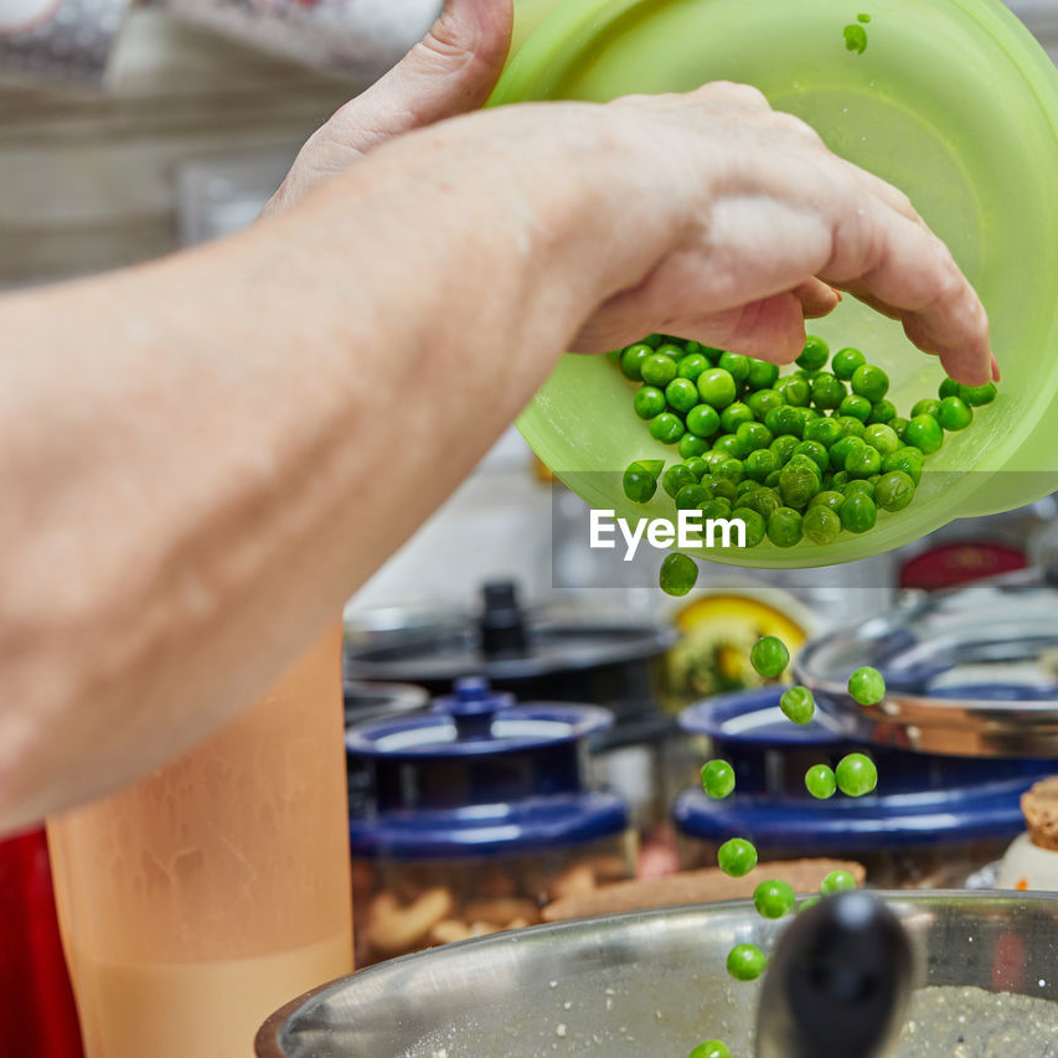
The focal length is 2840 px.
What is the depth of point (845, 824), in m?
0.925
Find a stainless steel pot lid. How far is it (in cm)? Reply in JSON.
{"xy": [1030, 634], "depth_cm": 97.5}
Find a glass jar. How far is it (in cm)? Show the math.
Position in the image: (478, 819)
Endpoints: (354, 892), (612, 726)
Apparent size = √((612 − 354)² + (892 − 726)²) = 307 px
Physical size ≈ 10.3 cm
Depth = focal length × physical size / apparent size = 2840 × 10.3 / 307 = 95.3 cm
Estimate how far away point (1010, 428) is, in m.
0.820
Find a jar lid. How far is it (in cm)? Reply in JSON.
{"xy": [840, 819], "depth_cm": 92.7}
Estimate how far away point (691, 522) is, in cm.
81.3
